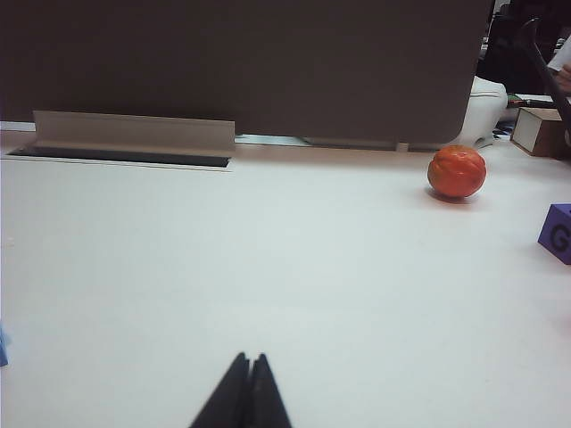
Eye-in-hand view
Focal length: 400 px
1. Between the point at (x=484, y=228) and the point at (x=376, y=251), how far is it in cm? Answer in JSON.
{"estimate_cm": 16.3}
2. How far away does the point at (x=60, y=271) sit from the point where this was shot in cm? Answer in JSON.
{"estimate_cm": 40.2}
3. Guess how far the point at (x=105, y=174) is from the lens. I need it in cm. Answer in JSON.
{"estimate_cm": 63.0}
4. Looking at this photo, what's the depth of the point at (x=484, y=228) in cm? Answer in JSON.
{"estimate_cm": 52.0}
